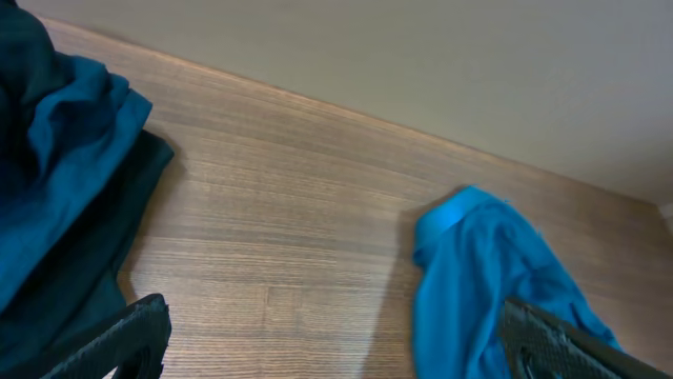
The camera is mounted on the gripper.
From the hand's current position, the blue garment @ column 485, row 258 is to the right.
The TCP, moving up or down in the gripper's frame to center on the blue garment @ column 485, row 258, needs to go 20.4 centimetres down.
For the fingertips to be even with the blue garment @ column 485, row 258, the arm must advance 29.1 centimetres.
